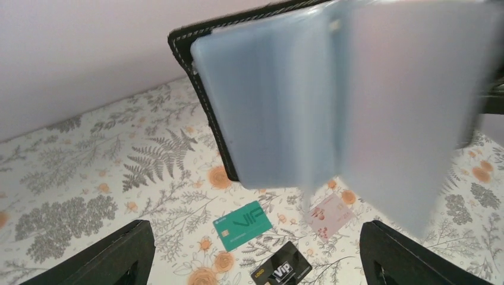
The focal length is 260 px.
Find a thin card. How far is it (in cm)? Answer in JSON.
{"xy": [331, 214], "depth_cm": 46.0}
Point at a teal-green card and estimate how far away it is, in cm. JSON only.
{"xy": [245, 222], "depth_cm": 42.4}
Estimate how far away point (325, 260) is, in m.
0.410
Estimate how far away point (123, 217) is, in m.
0.396
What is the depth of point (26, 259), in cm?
34.4
